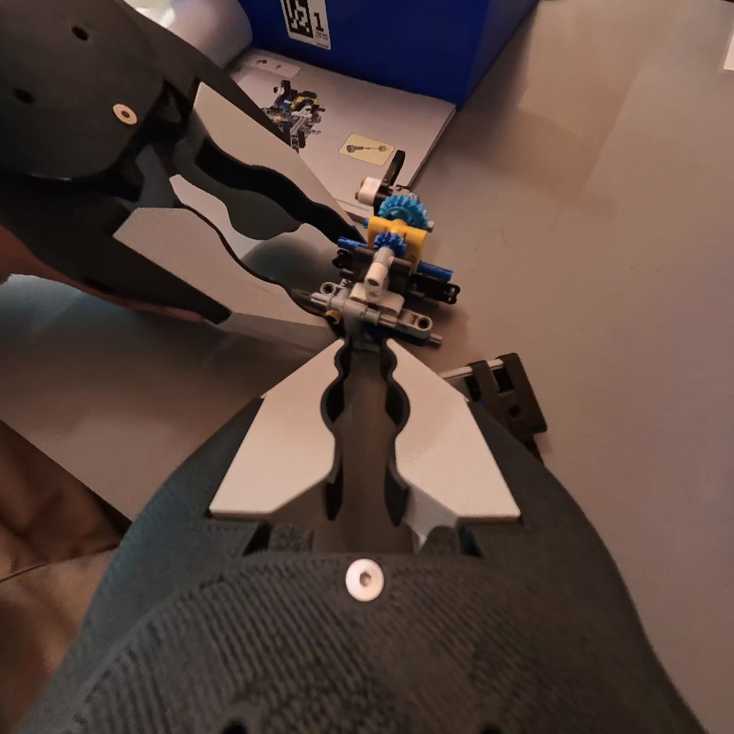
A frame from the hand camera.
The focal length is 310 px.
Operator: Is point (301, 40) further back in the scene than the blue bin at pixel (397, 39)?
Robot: Yes.
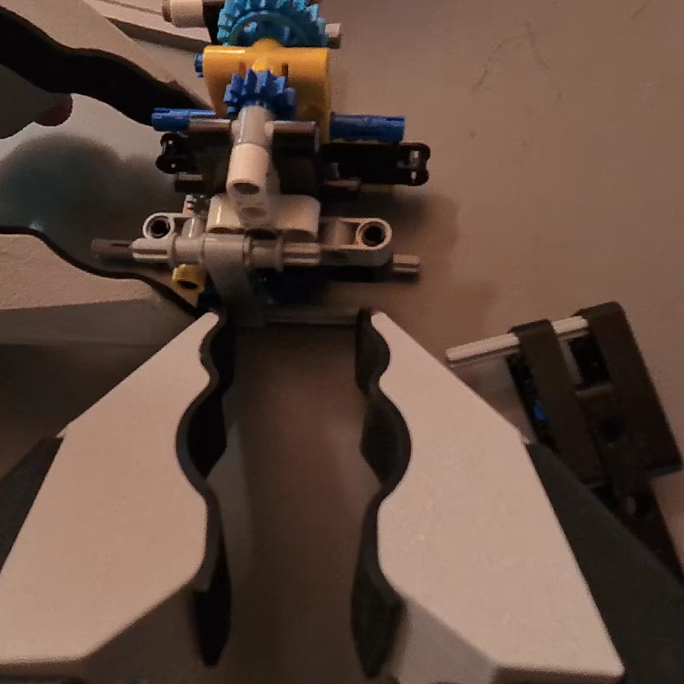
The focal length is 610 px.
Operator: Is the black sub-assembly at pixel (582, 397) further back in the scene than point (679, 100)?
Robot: No.
